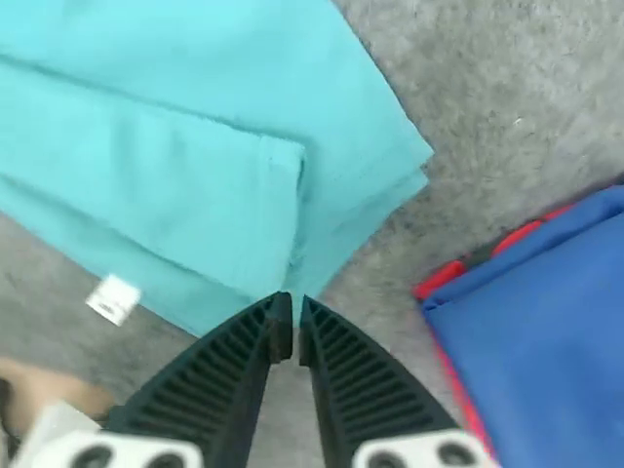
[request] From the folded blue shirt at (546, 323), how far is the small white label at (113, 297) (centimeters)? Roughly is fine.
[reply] Roughly 19 cm
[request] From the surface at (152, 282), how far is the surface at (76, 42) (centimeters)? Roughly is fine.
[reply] Roughly 10 cm
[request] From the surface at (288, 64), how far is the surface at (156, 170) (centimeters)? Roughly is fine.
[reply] Roughly 7 cm
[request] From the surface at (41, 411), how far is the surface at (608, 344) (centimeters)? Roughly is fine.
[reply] Roughly 27 cm
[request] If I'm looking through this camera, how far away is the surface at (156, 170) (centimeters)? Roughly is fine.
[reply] Roughly 18 cm
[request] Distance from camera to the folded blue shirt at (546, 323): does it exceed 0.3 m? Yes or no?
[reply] No
